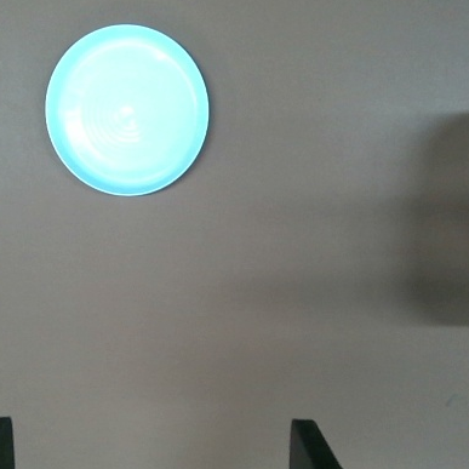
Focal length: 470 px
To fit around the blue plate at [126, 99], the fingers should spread 18.3cm.
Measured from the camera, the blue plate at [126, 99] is 53.7cm away.
